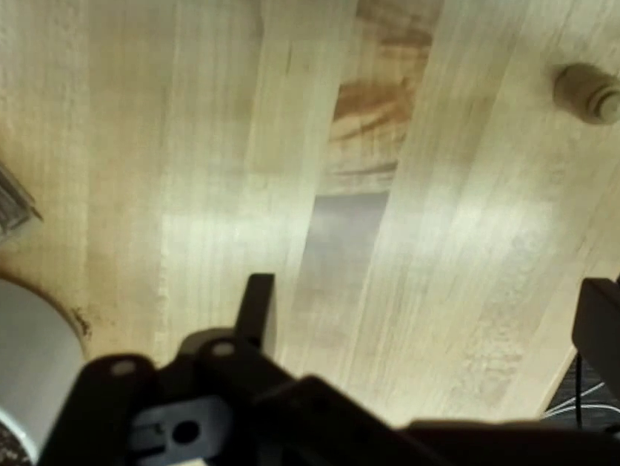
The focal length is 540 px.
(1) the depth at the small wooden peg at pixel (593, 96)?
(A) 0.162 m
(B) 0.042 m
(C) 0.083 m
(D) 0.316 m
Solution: A
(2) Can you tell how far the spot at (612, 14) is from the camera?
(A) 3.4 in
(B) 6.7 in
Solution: B
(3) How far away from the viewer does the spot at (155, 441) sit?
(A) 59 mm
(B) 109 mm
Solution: B
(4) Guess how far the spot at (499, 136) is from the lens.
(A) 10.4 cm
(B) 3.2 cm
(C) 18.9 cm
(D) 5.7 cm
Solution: C
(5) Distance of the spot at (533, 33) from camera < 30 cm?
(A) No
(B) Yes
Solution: B
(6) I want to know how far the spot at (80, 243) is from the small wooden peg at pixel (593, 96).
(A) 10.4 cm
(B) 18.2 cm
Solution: B
